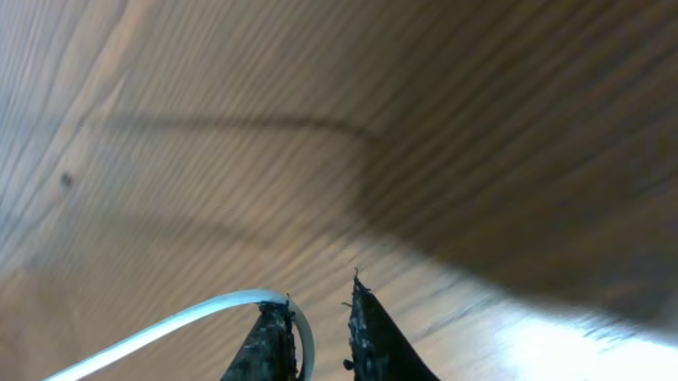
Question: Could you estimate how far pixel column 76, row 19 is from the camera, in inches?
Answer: 7.8 inches

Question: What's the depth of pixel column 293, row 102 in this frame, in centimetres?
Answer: 13.8 centimetres

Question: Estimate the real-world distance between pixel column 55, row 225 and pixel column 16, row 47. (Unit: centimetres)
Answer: 11.5 centimetres

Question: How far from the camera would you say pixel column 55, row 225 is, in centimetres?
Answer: 24.3 centimetres

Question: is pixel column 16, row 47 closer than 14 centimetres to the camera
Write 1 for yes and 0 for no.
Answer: 0

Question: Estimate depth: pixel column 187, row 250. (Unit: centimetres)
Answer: 17.9 centimetres

